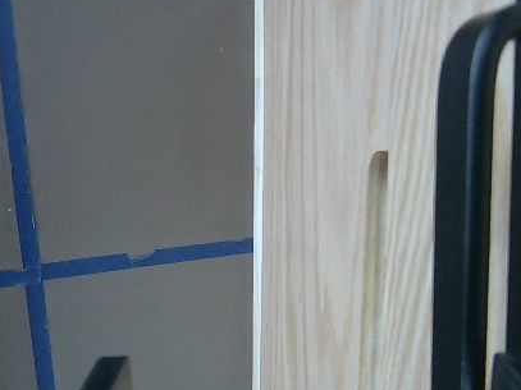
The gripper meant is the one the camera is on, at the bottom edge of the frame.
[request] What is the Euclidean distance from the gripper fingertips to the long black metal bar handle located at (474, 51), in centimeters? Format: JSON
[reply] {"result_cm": 8.9}
